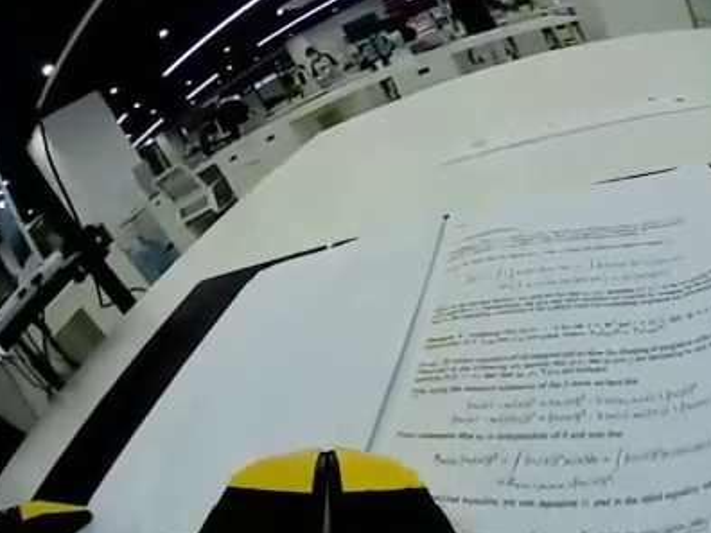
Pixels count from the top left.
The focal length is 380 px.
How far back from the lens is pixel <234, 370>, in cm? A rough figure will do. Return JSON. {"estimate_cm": 22}
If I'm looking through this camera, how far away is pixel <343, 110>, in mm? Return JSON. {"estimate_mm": 3144}
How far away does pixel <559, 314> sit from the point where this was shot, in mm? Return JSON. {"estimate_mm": 133}
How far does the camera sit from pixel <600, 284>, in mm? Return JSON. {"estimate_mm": 133}
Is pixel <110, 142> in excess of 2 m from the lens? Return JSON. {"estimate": true}
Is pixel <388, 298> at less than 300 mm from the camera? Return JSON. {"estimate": true}
